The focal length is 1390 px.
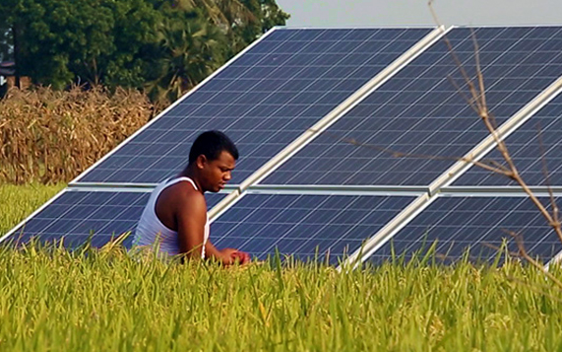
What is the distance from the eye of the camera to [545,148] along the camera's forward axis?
30.3 feet

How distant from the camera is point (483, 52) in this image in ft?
34.9

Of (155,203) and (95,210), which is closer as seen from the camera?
(155,203)

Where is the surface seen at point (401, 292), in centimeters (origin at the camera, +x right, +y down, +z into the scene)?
(53, 51, 616)

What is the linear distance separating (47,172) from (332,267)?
2038 cm

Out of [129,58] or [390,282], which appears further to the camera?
[129,58]

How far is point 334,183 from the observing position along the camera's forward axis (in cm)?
929

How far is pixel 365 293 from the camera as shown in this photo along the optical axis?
622 centimetres

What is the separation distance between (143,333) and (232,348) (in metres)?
0.56

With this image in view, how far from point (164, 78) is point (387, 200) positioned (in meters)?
64.6

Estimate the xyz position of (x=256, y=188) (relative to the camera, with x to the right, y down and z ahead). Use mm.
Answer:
(-166, 86, 9399)

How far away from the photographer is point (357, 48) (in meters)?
11.2

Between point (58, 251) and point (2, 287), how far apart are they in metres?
1.68

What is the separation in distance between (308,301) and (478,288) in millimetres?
846

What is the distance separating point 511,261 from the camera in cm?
770

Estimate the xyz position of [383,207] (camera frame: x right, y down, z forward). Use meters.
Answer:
(0.64, 0.20, 8.80)

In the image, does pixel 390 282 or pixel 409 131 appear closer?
pixel 390 282

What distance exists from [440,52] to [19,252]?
3.97 m

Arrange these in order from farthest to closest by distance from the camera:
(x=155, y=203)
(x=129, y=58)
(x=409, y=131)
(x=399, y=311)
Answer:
(x=129, y=58) → (x=409, y=131) → (x=155, y=203) → (x=399, y=311)

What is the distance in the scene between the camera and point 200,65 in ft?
232

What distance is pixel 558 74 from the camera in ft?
33.6

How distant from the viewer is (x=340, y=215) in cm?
884

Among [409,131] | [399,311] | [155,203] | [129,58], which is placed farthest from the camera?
[129,58]
